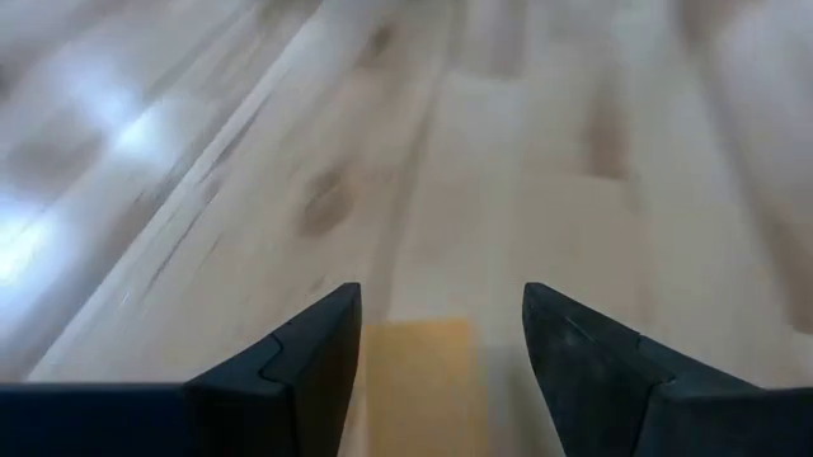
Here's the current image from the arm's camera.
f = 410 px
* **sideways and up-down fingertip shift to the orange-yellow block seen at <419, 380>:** 0.7 centimeters to the left, 2.2 centimeters down
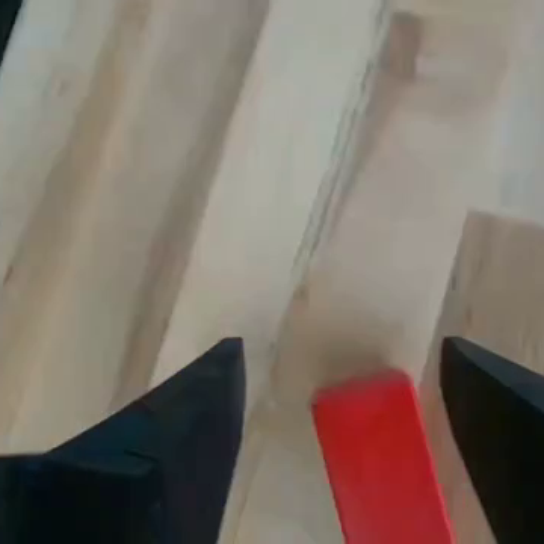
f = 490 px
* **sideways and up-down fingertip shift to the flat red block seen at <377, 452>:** 0.8 centimeters to the right, 3.0 centimeters down
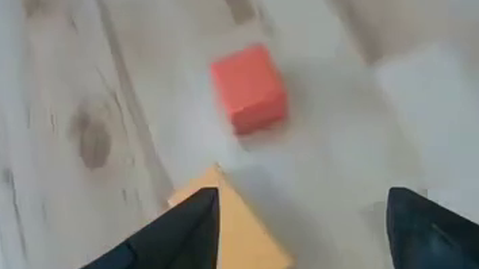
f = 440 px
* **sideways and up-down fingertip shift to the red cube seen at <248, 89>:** 2.0 centimeters to the left, 0.4 centimeters up
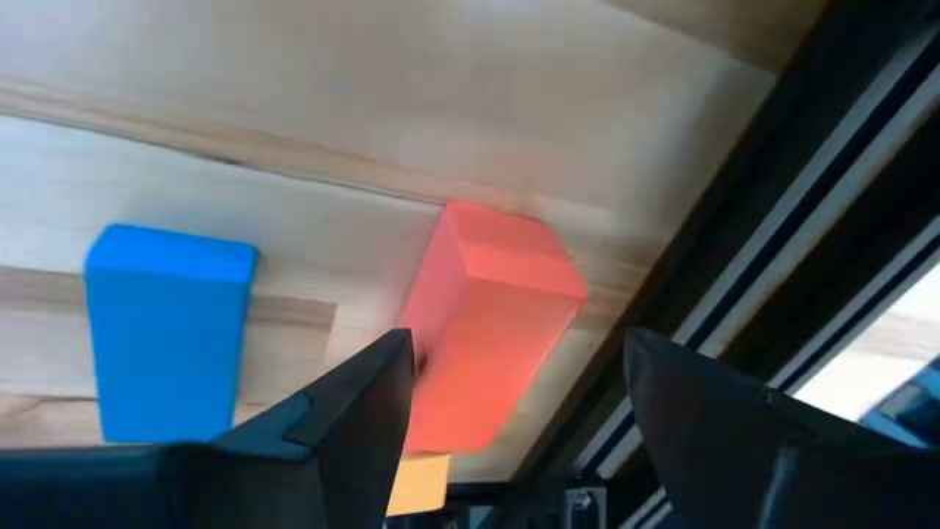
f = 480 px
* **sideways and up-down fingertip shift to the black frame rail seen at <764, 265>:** 6.4 centimeters to the right, 1.2 centimeters up
